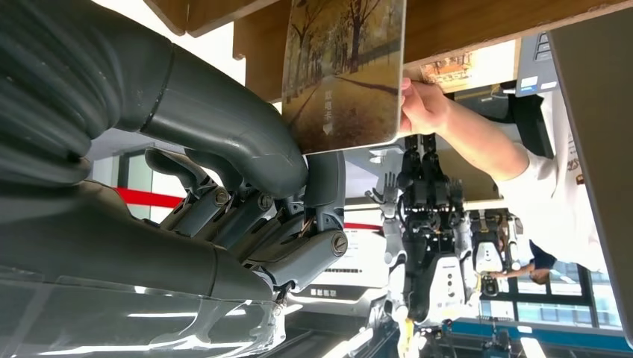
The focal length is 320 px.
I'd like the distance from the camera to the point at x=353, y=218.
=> Around 750.4 cm.
